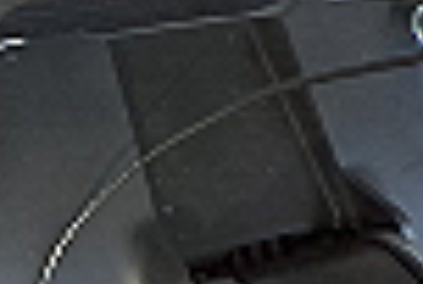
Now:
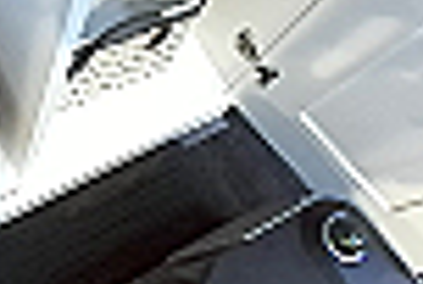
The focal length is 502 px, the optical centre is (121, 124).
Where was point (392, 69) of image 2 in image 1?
out of view
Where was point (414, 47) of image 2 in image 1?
out of view
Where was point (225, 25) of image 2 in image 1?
out of view
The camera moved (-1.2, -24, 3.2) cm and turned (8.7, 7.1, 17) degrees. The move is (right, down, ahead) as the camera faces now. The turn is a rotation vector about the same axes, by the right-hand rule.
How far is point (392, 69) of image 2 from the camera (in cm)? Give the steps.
Same point in image 1: out of view, so can't triangulate
Estimated depth ≈ 63.7 cm
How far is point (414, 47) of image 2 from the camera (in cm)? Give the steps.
Same point in image 1: out of view, so can't triangulate
Estimated depth ≈ 60.1 cm
